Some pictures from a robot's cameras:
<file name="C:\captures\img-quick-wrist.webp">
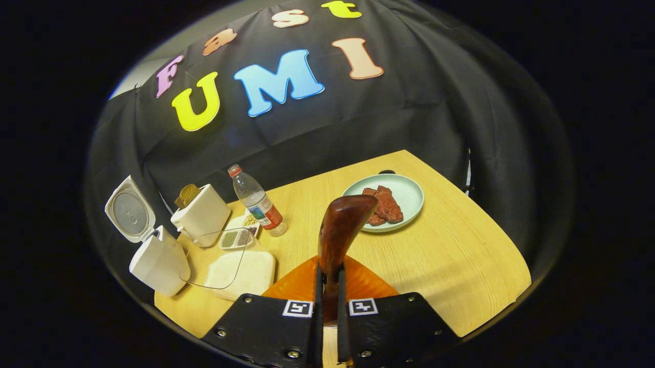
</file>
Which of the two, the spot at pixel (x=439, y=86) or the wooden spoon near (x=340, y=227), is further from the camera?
the spot at pixel (x=439, y=86)
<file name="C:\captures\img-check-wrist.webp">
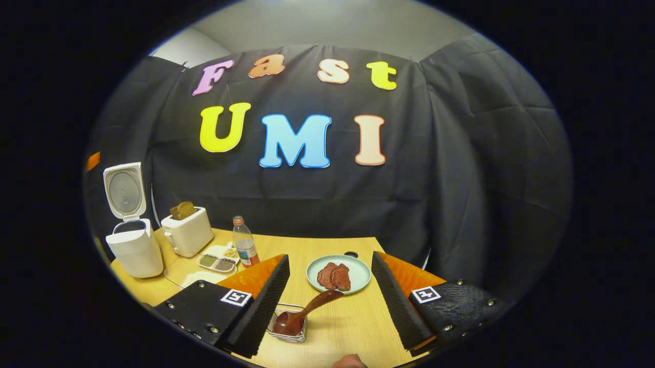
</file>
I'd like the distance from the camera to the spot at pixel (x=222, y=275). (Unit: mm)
354 mm
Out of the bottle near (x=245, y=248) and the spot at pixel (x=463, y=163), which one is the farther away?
the spot at pixel (x=463, y=163)
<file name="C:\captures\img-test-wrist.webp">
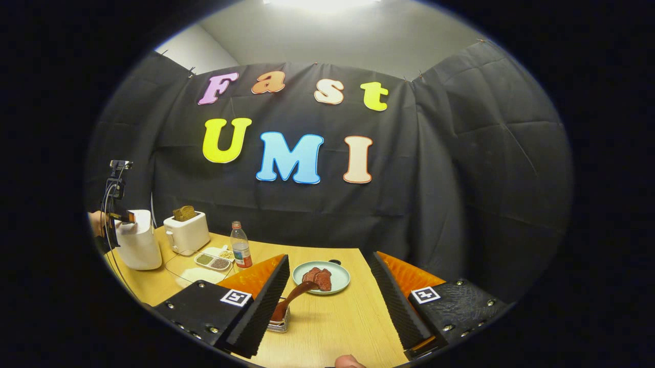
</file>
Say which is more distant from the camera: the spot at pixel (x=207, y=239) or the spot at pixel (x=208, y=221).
the spot at pixel (x=208, y=221)
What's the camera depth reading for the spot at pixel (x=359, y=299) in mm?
361 mm
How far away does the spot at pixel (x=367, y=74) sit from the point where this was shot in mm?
854 mm
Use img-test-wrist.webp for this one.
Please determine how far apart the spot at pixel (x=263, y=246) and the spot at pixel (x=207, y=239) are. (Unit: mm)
293 mm
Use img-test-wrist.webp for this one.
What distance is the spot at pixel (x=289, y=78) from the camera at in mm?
811 mm
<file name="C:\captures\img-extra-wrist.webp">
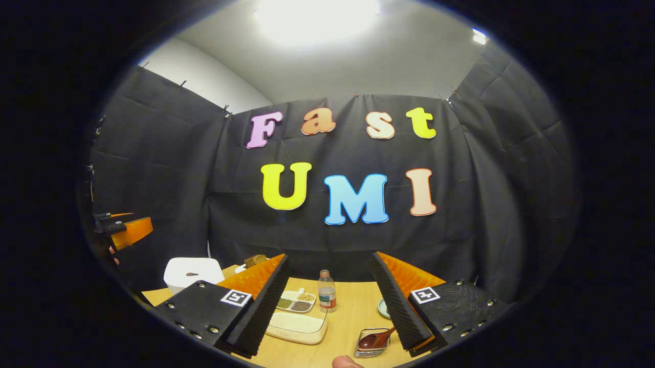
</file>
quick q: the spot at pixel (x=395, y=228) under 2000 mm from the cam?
yes
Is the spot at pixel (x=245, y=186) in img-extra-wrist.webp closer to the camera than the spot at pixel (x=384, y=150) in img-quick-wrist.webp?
no
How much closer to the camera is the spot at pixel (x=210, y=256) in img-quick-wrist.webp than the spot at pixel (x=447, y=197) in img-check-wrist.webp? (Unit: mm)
248 mm
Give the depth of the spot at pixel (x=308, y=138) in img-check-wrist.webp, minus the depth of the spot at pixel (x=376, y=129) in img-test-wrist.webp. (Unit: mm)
-119 mm
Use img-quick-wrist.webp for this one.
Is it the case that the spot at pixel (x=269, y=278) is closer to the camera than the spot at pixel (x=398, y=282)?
no
